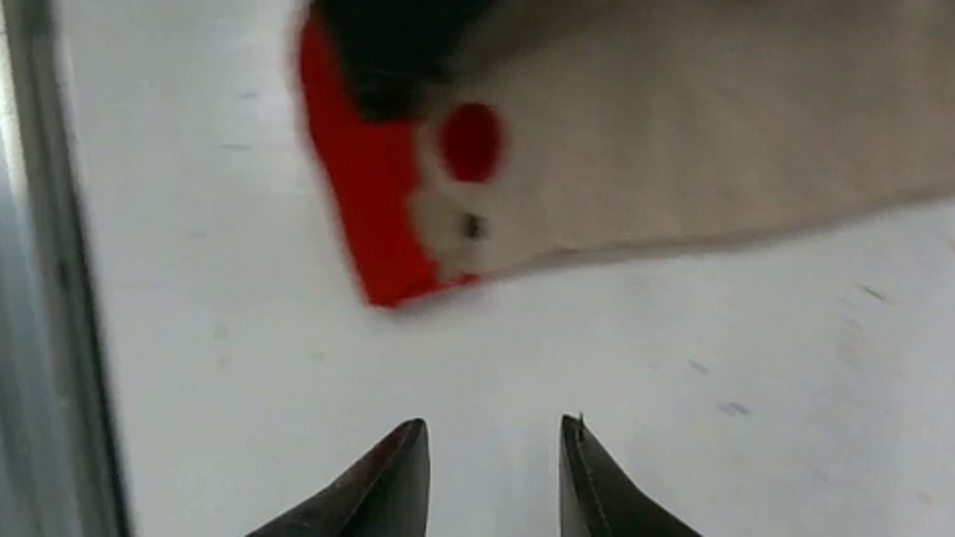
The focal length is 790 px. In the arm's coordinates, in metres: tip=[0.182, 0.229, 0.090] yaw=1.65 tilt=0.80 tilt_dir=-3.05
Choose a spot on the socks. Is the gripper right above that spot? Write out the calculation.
Socks: at (805, 87)
Where the gripper would land: (506, 383)
Gap right in the picture: about 0.085 m
Gap up in the picture: about 0.085 m
Picture right, in the arm's axes = (cos(yaw), sin(yaw)) = (cos(1.65), sin(1.65)) = (-0.079, 0.997)
Picture up, in the arm's axes = (-sin(yaw), cos(yaw)) = (-0.997, -0.079)
Move = gap right * picture right + gap up * picture up = 0.085 * (-0.079, 0.997) + 0.085 * (-0.997, -0.079) = (-0.091, 0.078) m
New position = tip + move = (0.182, 0.229) + (-0.091, 0.078) = (0.091, 0.307) m
Distance to move = sqrt((-0.091)^2 + 0.078^2) = 0.120 m
Lined up (within 0.02 m)? 0.120 >= 0.02, so no
